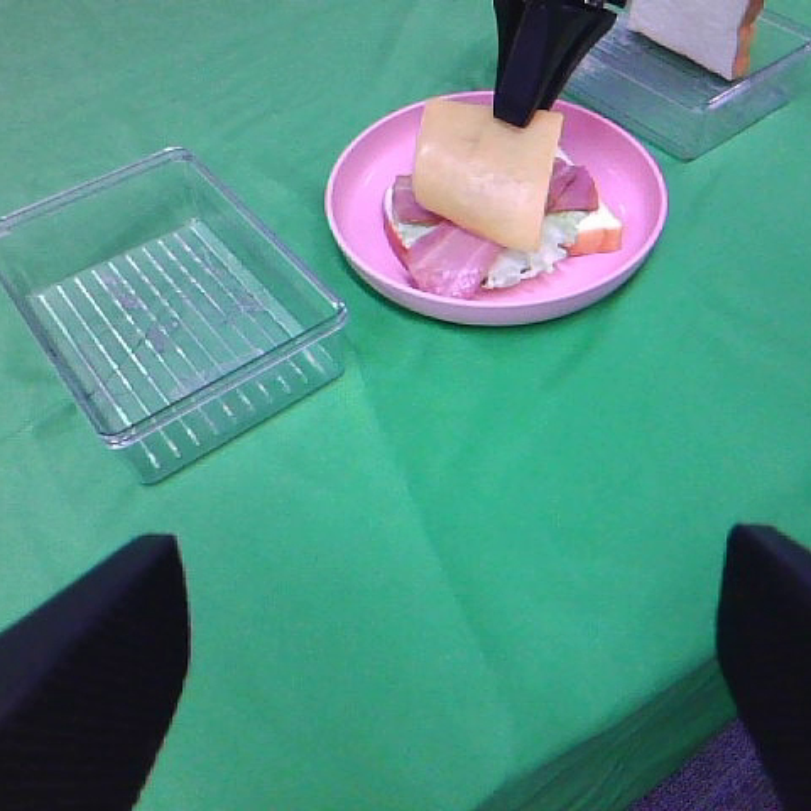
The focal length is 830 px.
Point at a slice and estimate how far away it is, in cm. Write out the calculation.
Pixel: (480, 176)
Edges: (415, 158), (548, 182)
Size in the image = √((548 − 415)² + (182 − 158)²) = 135 px
Real size ≈ 7.8 cm
Distance = focal length × real size / size in the image = 830 × 7.8 / 135 = 48.0 cm
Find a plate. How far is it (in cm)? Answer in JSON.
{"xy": [627, 176], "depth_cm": 54.3}
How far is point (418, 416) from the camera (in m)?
0.445
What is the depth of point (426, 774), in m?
0.332
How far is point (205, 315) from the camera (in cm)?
49.5
